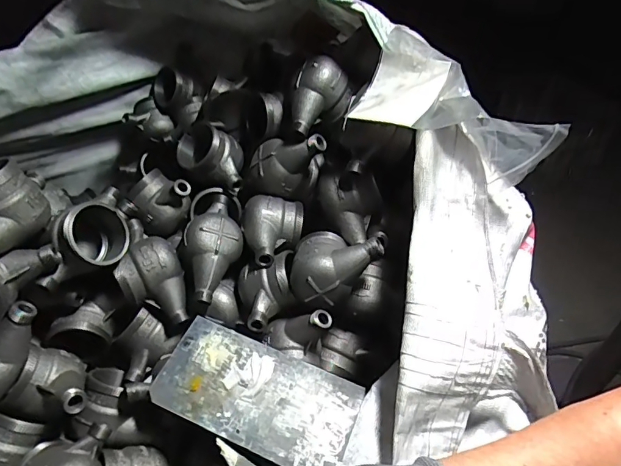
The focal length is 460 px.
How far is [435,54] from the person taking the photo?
531 mm

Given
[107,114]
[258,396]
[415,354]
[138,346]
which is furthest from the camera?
[107,114]

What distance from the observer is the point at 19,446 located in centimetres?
51.9

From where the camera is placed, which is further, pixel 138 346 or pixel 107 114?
pixel 107 114

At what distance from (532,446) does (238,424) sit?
0.315 metres

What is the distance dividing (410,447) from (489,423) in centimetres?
12.7

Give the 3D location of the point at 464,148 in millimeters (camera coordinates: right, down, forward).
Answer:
(183, -101, 543)

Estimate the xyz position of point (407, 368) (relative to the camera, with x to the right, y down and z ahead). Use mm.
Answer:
(105, 147, 493)

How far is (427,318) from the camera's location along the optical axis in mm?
497

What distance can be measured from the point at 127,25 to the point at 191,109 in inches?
6.79

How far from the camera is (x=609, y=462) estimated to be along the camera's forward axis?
33.7 cm

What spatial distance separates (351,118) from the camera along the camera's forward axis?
0.552m

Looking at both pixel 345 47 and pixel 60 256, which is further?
pixel 345 47

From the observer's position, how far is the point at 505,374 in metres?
0.511

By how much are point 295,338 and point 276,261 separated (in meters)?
0.105

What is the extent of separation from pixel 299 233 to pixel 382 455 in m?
0.303

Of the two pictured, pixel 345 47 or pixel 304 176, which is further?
pixel 345 47

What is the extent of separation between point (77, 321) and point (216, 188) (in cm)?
26.1

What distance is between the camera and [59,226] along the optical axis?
52.5cm

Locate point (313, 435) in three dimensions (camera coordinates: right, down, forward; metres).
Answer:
(0.003, 0.234, 0.527)

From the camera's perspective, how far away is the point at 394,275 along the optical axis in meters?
0.636

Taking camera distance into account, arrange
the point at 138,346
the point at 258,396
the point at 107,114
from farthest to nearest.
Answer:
the point at 107,114
the point at 138,346
the point at 258,396

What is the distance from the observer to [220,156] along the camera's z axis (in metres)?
0.675
